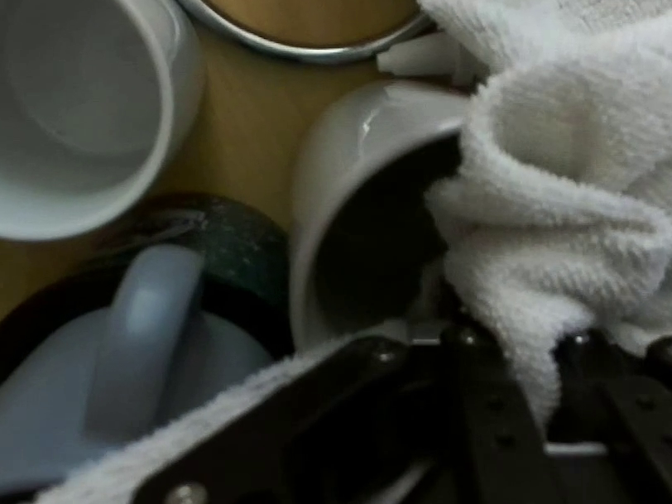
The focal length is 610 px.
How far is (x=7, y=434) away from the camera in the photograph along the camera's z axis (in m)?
0.125

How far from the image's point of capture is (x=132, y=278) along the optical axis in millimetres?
125

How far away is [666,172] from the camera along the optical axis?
0.123 metres

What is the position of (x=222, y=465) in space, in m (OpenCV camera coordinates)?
(-0.016, 0.031, 0.090)

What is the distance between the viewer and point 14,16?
0.707 feet

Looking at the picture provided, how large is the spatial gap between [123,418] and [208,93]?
0.151m

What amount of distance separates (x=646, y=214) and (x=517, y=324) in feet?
0.114

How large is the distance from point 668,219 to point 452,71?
0.397 ft

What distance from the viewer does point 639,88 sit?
117 millimetres

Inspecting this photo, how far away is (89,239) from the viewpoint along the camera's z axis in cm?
25.3

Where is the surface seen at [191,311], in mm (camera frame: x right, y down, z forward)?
(-32, 13, 137)

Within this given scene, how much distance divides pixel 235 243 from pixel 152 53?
0.226 feet

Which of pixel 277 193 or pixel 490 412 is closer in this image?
pixel 490 412

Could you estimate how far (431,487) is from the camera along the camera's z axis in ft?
0.295

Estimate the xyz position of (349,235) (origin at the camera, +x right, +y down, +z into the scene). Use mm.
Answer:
(6, -7, 241)

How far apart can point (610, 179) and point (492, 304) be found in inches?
1.41

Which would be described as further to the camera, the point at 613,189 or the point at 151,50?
the point at 151,50

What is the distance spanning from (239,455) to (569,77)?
3.81 inches

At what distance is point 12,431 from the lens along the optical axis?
126 mm

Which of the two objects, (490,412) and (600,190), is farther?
(600,190)

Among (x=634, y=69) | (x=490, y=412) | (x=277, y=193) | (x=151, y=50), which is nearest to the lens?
(x=490, y=412)

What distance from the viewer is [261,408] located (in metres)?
0.103

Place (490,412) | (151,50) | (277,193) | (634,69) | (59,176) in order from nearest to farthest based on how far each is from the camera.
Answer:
(490,412)
(634,69)
(151,50)
(59,176)
(277,193)
